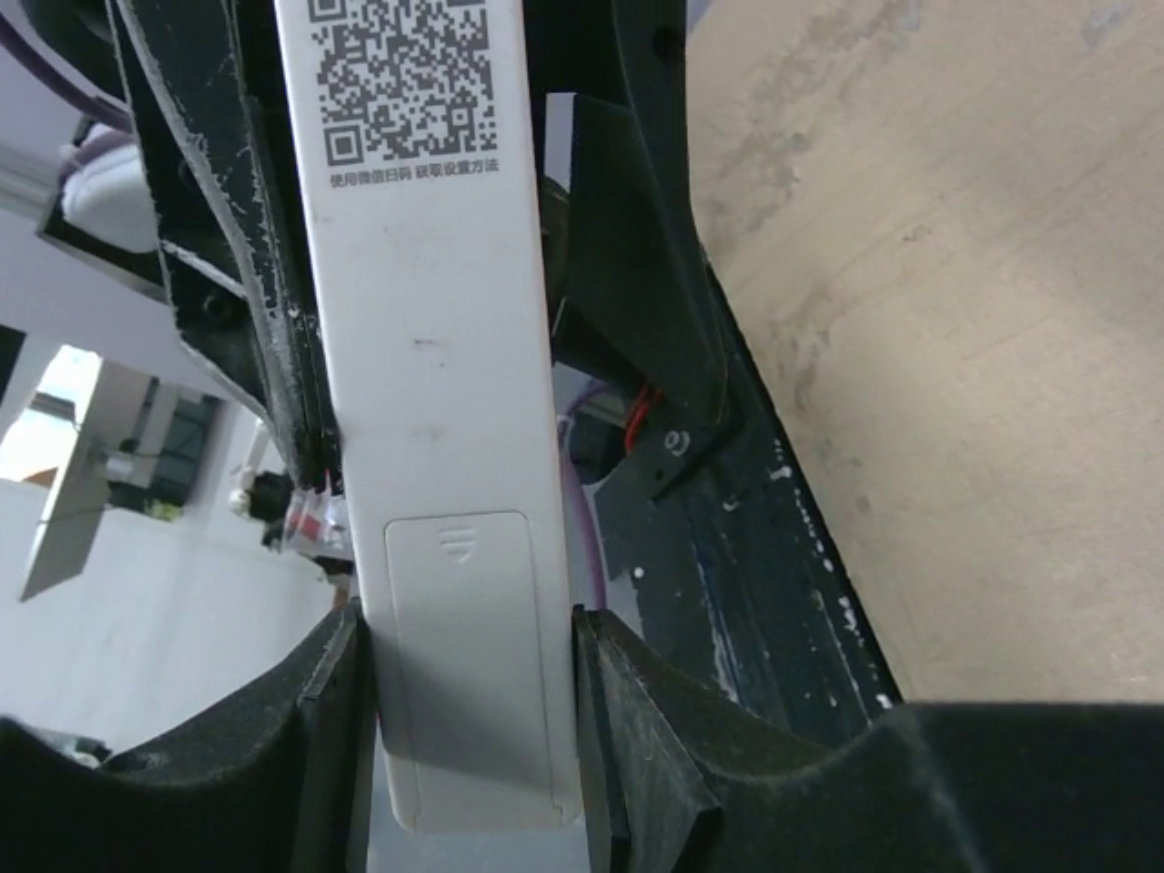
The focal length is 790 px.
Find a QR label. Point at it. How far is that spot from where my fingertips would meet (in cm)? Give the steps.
Where the fingertips would meet: at (481, 587), depth ≈ 14.8 cm
QR label: at (404, 62), depth ≈ 10.9 cm
Forward = object depth - fingertip depth = 10.9 - 14.8 = -3.9 cm
Right of the fingertips ≈ -1.0 cm
Down from the fingertips ≈ -8.0 cm
Distance = √(forward² + right² + down²) = √((-3.9)² + (-1.0)² + (-8.0)²) = 9.0 cm
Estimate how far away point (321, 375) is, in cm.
12.6
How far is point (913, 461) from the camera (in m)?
0.290
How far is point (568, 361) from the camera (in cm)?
44.6
